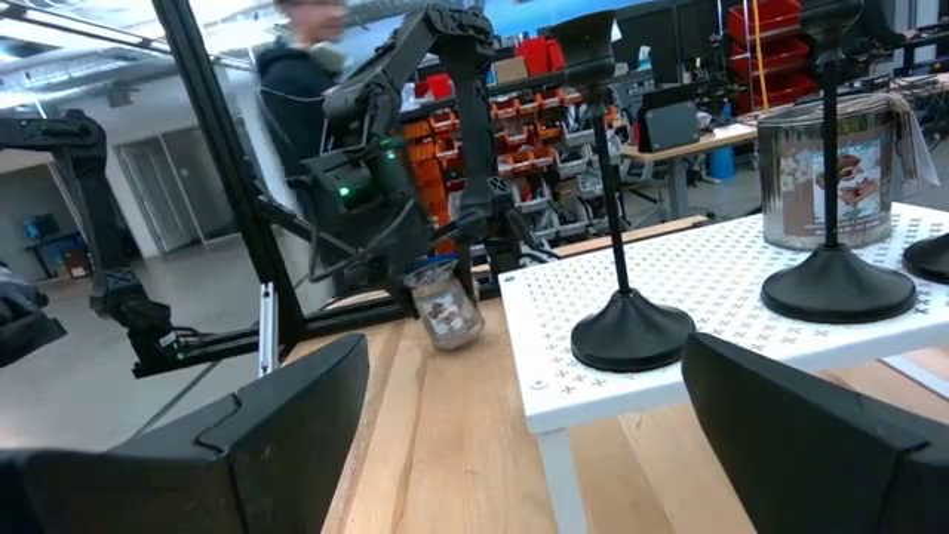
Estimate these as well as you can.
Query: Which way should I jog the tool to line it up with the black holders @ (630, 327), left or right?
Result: right
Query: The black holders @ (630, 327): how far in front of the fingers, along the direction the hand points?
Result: 5.3 in
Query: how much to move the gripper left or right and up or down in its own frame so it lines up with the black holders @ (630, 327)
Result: right: 2.8 in / down: 2.5 in
